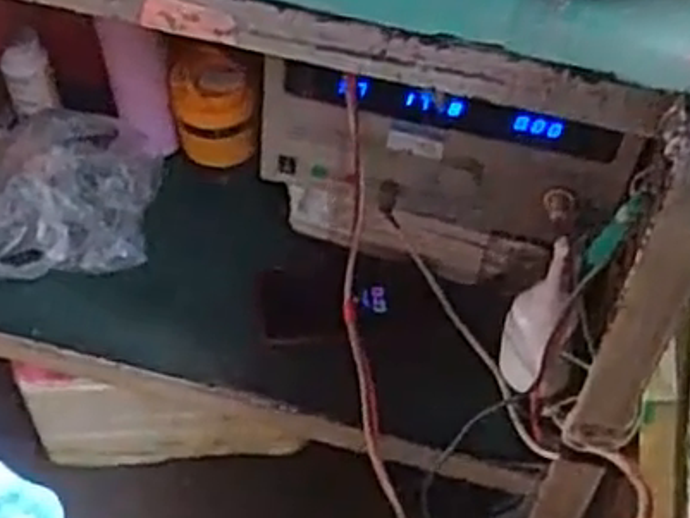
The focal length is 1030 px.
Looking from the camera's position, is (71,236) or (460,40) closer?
(460,40)

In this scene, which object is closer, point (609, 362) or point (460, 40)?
point (460, 40)

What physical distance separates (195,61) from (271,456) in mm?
505

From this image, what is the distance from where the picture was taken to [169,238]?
3.274ft

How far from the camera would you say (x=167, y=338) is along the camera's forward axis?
36.63 inches

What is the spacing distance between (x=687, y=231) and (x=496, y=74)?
0.479 ft

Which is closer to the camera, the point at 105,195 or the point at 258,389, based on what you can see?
the point at 258,389

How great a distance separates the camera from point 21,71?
103.7 centimetres

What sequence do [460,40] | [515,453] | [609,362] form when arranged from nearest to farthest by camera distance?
[460,40], [609,362], [515,453]

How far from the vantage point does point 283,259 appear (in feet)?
3.23

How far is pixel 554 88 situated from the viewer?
537mm

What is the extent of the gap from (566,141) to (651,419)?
0.935ft

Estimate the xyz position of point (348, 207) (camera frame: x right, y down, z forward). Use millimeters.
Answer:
(3, -49, 972)

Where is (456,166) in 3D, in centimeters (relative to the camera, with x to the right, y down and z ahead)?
(9.9, -8.2, 90.6)

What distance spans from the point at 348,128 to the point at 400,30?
374mm

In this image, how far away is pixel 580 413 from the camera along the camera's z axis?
2.488 feet

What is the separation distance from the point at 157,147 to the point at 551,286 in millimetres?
431

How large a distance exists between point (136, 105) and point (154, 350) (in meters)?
0.25

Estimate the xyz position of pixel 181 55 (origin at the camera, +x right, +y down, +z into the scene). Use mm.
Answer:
(-151, -187, 939)

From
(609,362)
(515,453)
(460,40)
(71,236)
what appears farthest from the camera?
(71,236)

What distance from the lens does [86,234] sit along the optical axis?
0.99m

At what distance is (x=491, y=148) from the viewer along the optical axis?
2.883ft

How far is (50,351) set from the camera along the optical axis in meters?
0.93
